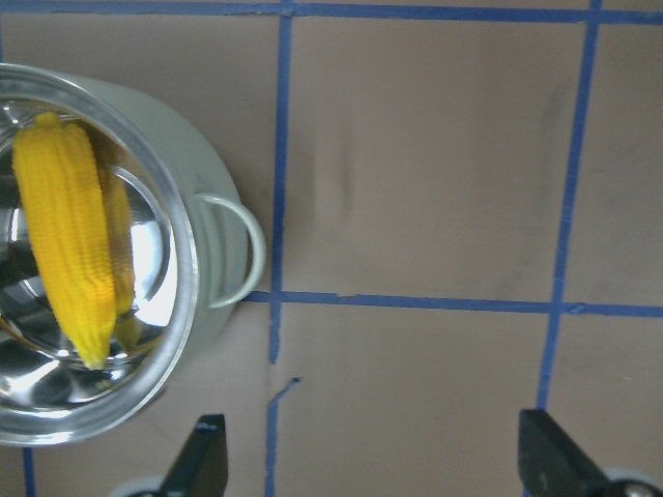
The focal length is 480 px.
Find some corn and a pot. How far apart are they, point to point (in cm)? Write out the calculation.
Corn: pixel (54, 155), depth ≈ 31.5 cm
Pot: pixel (192, 223), depth ≈ 27.4 cm
Difference across the image ≈ 11.3 cm
Depth difference = 31.5 − 27.4 = 4.1 cm
Total distance = √(difference across the image² + depth difference²) = √(11.3² + 4.1²) = 12.0 cm
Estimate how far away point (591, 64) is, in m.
0.377
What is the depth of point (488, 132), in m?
0.389
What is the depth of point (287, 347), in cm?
43.1
